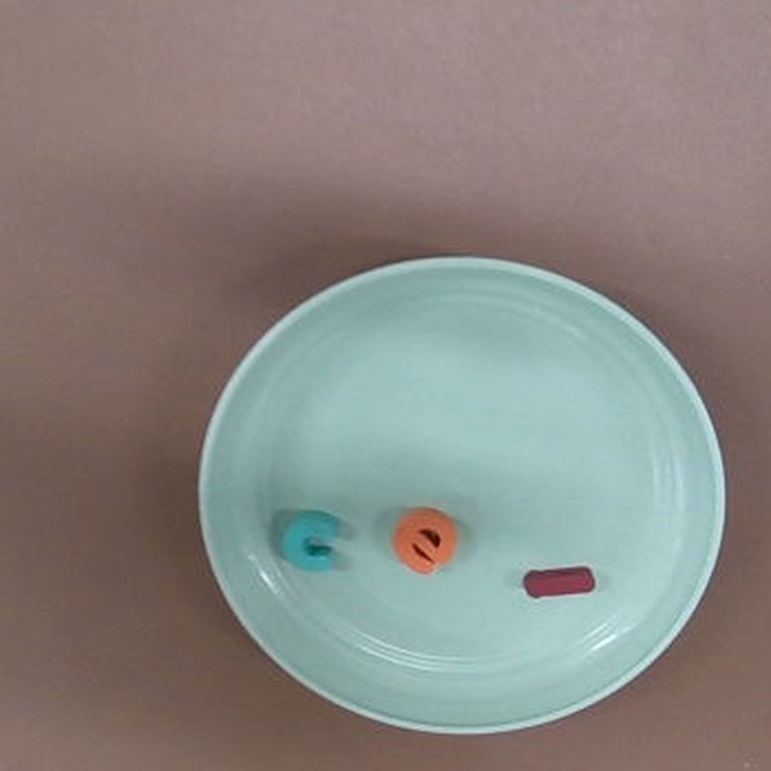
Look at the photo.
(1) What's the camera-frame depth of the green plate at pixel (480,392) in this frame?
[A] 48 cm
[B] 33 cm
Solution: B
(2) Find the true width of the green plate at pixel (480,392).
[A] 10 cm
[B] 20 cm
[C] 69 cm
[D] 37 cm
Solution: B
